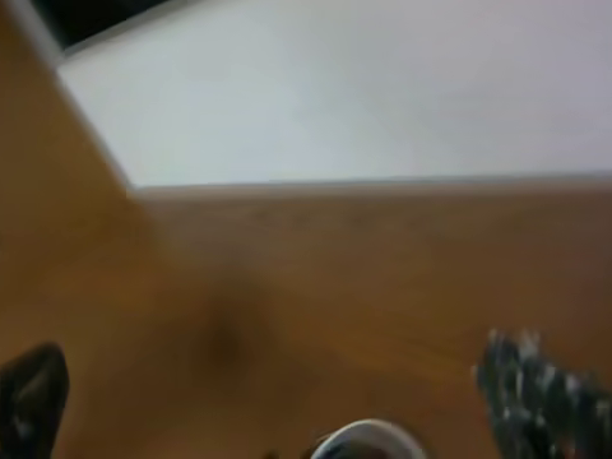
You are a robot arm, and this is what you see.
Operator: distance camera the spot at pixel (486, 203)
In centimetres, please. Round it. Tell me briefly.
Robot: The depth of the spot at pixel (486, 203) is 58 cm.
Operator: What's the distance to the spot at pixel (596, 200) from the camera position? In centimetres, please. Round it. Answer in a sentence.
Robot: The distance from the camera to the spot at pixel (596, 200) is 52 cm.
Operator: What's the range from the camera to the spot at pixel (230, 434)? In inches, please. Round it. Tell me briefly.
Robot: The depth of the spot at pixel (230, 434) is 18 in.
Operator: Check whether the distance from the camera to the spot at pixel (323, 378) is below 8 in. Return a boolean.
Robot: false
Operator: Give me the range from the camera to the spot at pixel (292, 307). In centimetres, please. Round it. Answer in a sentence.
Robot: The spot at pixel (292, 307) appears at a camera distance of 55 cm.
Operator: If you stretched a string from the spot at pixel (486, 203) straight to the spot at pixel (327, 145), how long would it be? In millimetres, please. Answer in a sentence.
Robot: Measured point to point, the spot at pixel (486, 203) and the spot at pixel (327, 145) are 291 mm apart.
